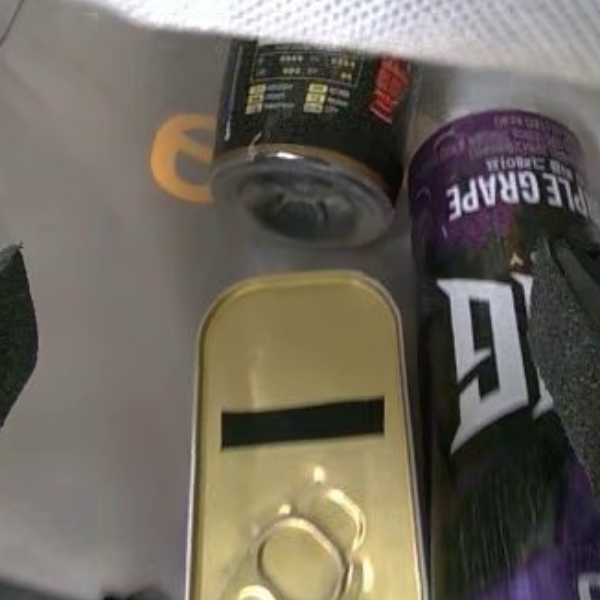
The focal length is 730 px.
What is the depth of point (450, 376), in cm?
17.0
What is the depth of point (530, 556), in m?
0.14
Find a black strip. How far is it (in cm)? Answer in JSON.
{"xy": [339, 420], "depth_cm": 18.5}
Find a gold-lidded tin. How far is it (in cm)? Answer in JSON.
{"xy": [306, 549], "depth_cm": 17.1}
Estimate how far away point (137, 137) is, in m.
0.26
